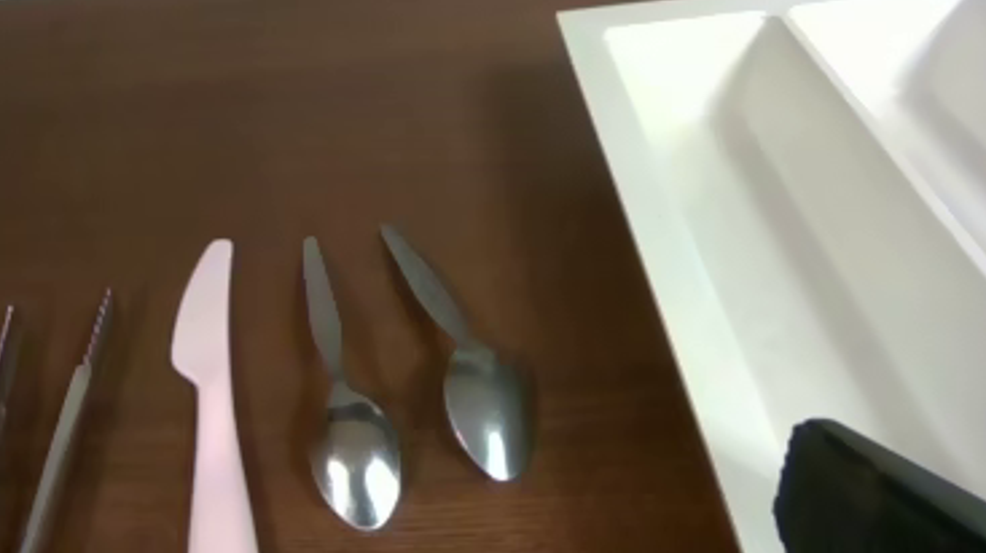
Q: Is the small spoon seen at (355, 455) located at a straight-line distance of at most 400 millimeters from the gripper's fingertips?
A: Yes.
Q: would moving the utensil seen at (482, 385) left put more distance between it and the gripper?
A: No.
Q: Is a 70 millimeters forward movement of the gripper going to overshoot the utensil seen at (482, 385) with the fingertips?
A: No.
